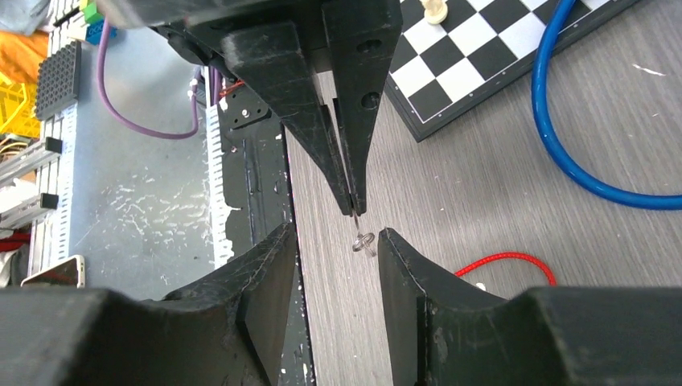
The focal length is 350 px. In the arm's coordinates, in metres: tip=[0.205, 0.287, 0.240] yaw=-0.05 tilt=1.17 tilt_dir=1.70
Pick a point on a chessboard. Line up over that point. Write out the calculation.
Chessboard: at (462, 56)
Going straight down, the gripper lands at: (428, 263)
Offset right in the image: about 0.052 m
Offset up in the image: about 0.206 m
Image right, in the arm's axes = (cos(yaw), sin(yaw)) = (cos(-0.05), sin(-0.05)) = (0.999, -0.050)
Image up, in the arm's axes = (-sin(yaw), cos(yaw)) = (0.050, 0.999)
Move = offset right * image right + offset up * image up = 0.052 * (0.999, -0.050) + 0.206 * (0.050, 0.999) = (0.062, 0.203) m
New position = tip + move = (0.205, 0.287) + (0.062, 0.203) = (0.267, 0.490) m
Distance to move = sqrt(0.062^2 + 0.203^2) = 0.212 m
Lined up before the move (within 0.02 m)? 0.212 >= 0.02, so no
